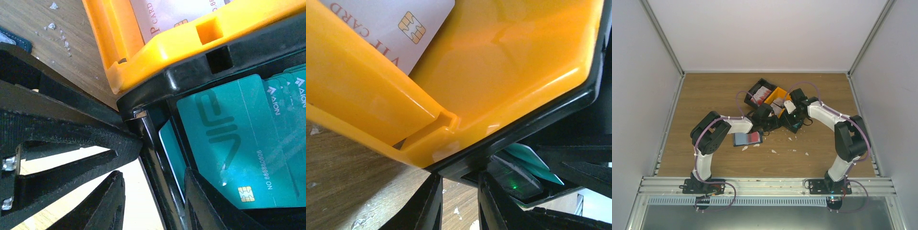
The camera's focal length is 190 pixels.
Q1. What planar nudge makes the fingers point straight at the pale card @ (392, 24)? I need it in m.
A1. In the wrist camera view, aligning the jaws with the pale card @ (392, 24) takes a move of 0.027 meters left and 0.073 meters up.

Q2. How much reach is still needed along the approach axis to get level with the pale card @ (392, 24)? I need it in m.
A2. The approach depth from the fingertips to the pale card @ (392, 24) is about 0.012 meters.

